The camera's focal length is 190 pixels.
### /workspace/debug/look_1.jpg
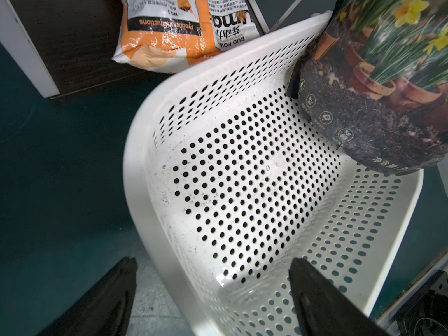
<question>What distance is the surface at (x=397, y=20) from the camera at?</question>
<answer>Depth: 17.7 cm.</answer>
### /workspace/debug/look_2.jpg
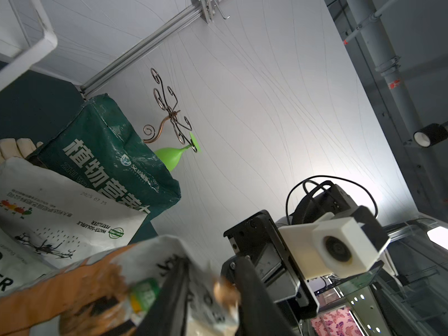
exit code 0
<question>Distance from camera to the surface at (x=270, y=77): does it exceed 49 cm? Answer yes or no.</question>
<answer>yes</answer>
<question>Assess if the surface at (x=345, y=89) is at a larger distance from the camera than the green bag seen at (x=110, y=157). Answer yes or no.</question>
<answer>yes</answer>
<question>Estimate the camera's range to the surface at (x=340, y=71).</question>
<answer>About 69.6 cm from the camera.</answer>
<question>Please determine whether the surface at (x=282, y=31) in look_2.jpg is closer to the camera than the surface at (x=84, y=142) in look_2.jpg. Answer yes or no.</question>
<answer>no</answer>
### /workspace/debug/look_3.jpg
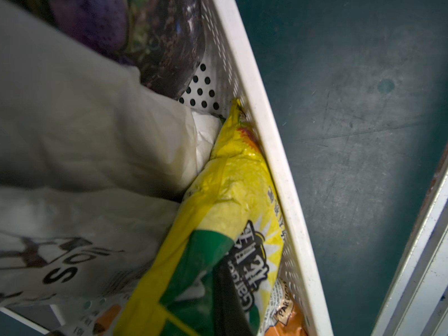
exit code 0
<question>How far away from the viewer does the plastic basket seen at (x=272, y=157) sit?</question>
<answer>Around 10.9 cm.</answer>
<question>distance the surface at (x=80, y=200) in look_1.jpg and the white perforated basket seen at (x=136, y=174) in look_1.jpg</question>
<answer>That's roughly 9.6 cm.</answer>
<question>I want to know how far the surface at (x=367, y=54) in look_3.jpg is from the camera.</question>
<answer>Depth: 15.4 cm.</answer>
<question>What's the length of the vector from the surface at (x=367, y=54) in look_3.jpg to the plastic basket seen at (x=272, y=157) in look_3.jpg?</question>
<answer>I get 12.5 cm.</answer>
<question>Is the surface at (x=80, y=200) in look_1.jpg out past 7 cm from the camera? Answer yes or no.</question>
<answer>yes</answer>
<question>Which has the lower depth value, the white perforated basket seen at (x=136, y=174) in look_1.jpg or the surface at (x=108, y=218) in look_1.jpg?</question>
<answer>I'd say the white perforated basket seen at (x=136, y=174) in look_1.jpg.</answer>
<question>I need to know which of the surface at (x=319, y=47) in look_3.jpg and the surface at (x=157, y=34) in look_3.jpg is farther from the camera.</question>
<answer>The surface at (x=319, y=47) in look_3.jpg, by depth.</answer>
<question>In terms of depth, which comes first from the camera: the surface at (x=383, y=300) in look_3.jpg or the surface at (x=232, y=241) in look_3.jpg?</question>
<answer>The surface at (x=232, y=241) in look_3.jpg is closest.</answer>
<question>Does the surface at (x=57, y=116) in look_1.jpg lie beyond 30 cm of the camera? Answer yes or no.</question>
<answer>no</answer>
